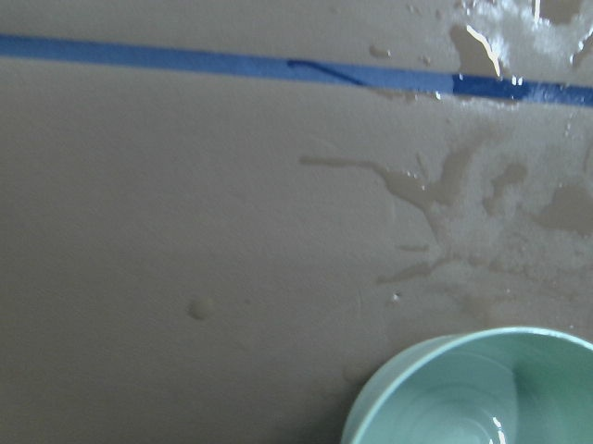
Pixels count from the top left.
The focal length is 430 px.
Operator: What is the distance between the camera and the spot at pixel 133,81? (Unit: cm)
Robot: The distance from the camera to the spot at pixel 133,81 is 17.9 centimetres.
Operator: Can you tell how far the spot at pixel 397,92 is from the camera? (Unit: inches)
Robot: The z-distance from the camera to the spot at pixel 397,92 is 7.5 inches.
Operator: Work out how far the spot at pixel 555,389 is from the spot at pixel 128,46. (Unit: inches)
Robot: The real-world distance between the spot at pixel 555,389 and the spot at pixel 128,46 is approximately 8.9 inches.
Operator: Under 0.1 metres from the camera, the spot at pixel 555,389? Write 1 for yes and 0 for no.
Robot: 0
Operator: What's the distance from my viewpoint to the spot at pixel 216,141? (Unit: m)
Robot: The estimated depth of the spot at pixel 216,141 from the camera is 0.181 metres.
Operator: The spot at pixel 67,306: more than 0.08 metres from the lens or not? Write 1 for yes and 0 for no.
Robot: 1
